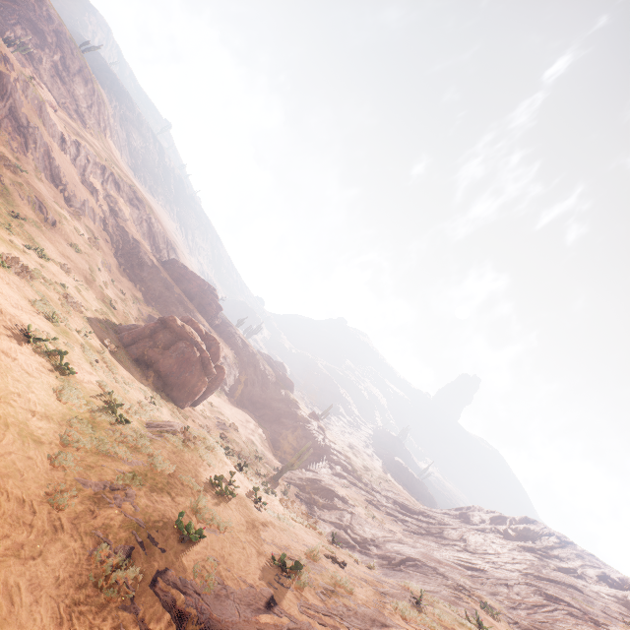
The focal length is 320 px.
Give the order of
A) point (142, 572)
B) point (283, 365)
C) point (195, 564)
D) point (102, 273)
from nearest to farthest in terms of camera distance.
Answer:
point (142, 572) → point (195, 564) → point (102, 273) → point (283, 365)

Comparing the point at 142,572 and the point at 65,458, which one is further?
the point at 65,458

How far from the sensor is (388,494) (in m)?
45.3

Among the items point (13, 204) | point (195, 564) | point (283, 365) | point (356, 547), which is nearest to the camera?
point (195, 564)

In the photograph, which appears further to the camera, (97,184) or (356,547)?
(97,184)

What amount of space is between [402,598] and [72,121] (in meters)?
67.4

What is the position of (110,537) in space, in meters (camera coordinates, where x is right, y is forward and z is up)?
(-3.82, 5.89, -4.17)

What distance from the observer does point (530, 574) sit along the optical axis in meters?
28.0

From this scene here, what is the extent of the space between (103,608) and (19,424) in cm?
402

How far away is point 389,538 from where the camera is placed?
29297 millimetres

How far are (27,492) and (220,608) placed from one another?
4090mm

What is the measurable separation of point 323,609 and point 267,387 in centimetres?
5018

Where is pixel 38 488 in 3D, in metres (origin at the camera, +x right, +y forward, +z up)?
(-5.07, 5.79, -3.19)

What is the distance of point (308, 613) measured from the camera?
6887 mm

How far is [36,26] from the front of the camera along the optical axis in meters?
47.6

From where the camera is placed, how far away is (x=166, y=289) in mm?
46469

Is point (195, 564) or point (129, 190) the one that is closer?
point (195, 564)

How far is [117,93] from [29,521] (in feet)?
304

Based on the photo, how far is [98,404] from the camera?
1047 cm

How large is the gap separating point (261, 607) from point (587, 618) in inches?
1011

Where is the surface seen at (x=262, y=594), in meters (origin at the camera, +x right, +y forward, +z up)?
(-1.14, 6.84, -6.06)

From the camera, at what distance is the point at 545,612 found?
64.0 feet

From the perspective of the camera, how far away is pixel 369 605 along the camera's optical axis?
27.2 ft
